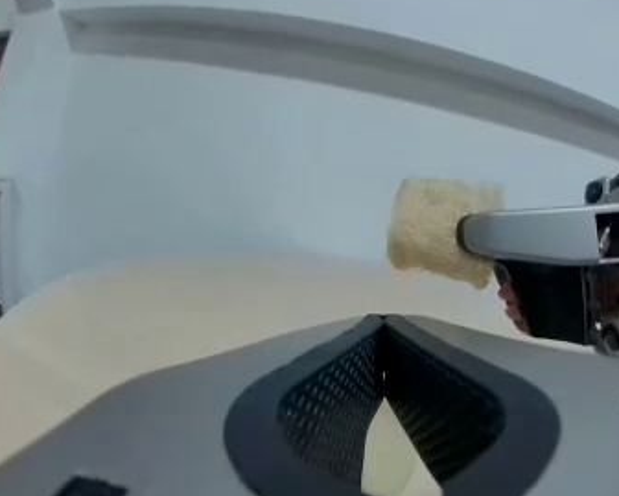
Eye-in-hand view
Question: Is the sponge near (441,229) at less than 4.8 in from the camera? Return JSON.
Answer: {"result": false}

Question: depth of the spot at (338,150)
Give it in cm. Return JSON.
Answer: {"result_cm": 88.9}

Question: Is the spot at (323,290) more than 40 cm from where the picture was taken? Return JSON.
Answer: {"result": true}

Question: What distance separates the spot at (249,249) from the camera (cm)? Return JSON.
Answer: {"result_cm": 101.1}

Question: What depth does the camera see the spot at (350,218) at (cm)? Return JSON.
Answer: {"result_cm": 93.2}

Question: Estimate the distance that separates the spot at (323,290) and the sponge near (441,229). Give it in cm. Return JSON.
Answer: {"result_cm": 55.7}

